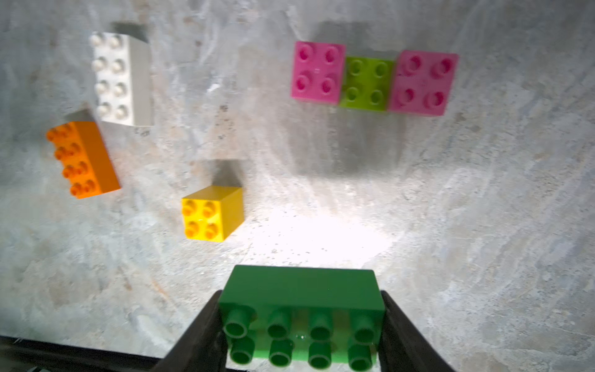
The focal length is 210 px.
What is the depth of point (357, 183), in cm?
17.4
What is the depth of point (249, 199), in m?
0.19
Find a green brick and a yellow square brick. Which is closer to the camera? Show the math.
Green brick: at (296, 313), depth ≈ 7.8 cm
Yellow square brick: at (213, 207), depth ≈ 15.5 cm
Comparison: 7.8 < 15.5
Closer to the camera: green brick
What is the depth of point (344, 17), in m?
0.15
